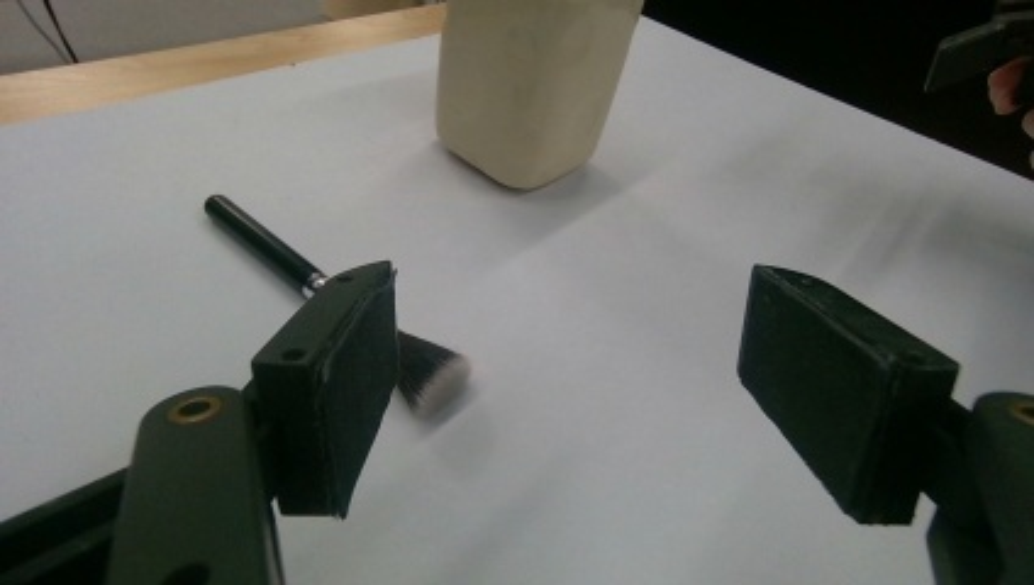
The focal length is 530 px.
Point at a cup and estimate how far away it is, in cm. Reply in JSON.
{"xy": [532, 84], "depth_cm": 25.1}
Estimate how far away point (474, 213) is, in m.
0.285
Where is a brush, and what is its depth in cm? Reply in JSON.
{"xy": [267, 254], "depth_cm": 22.5}
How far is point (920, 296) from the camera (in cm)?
30.4
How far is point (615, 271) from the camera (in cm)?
27.3
